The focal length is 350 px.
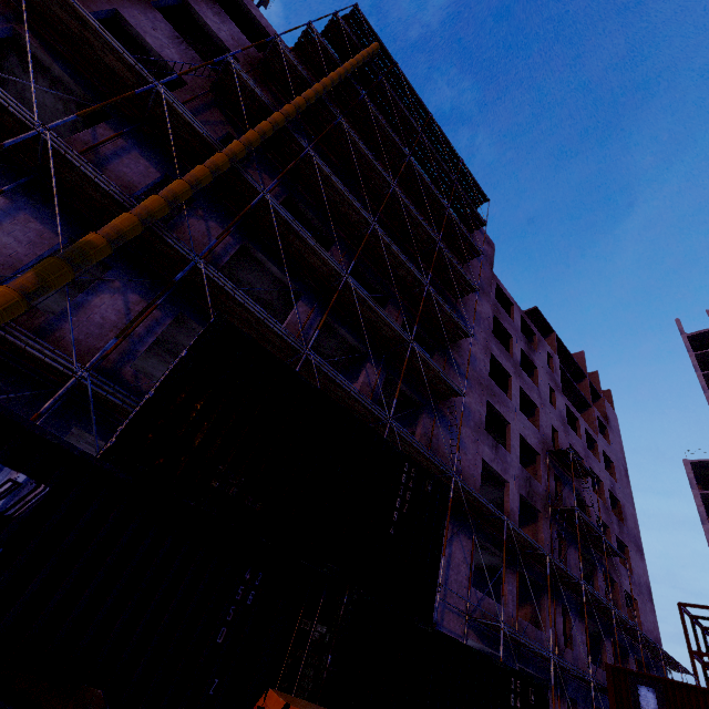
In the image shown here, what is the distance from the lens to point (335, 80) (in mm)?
16312

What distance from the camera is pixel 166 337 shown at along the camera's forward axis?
42.1 ft

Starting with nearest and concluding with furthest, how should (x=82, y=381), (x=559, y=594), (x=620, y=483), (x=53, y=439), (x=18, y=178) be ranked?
1. (x=53, y=439)
2. (x=82, y=381)
3. (x=18, y=178)
4. (x=559, y=594)
5. (x=620, y=483)

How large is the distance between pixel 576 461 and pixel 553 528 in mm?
4712

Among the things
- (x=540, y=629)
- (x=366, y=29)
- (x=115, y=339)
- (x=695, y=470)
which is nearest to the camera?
(x=115, y=339)

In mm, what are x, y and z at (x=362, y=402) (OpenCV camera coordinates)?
(282, 1634, 12023)

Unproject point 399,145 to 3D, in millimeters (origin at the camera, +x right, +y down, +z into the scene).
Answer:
(2626, -12223, 20750)

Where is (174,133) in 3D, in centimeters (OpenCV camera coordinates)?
(-578, -710, 1139)

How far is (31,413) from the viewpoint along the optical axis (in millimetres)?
7613

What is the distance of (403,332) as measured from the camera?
14.9 meters

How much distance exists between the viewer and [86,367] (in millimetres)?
7062

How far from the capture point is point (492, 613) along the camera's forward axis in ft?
52.0

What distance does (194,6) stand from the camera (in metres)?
15.0

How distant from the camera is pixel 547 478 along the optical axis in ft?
77.8

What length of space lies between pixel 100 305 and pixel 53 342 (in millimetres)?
1411

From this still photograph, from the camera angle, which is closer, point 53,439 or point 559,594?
point 53,439

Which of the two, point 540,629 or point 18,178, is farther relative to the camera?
point 540,629

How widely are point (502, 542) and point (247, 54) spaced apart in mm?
26627

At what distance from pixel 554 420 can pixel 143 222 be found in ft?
99.2

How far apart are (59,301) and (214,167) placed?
8546mm

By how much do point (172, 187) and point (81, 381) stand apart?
499 centimetres

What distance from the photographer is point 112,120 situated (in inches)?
431
